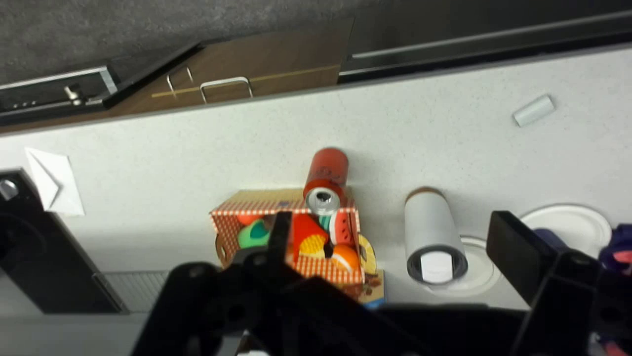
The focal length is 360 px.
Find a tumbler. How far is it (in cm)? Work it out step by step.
Position in the image: (432, 228)
Edge pixels: (404, 243), (456, 230)
Size in pixels = √((456 - 404)² + (243 - 230)²) = 54 px
Actual size ≈ 8.1 cm
Distance = focal length × actual size / size in pixels = 360 × 8.1 / 54 = 54.0 cm
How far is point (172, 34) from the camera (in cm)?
152.1
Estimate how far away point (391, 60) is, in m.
0.671
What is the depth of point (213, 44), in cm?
134.2
